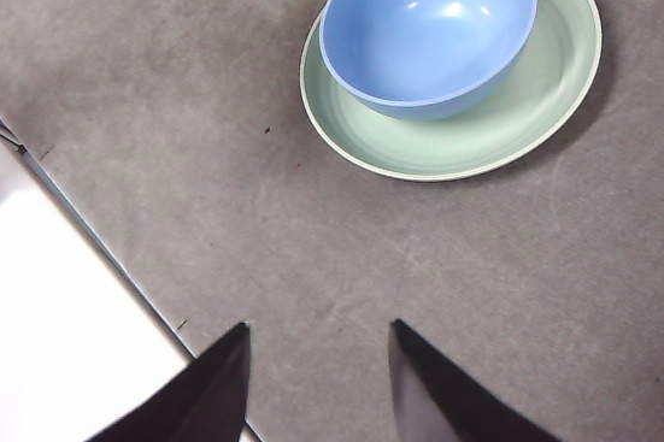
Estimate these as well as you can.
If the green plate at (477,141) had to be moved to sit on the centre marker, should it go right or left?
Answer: left
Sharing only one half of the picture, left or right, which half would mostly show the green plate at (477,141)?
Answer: right
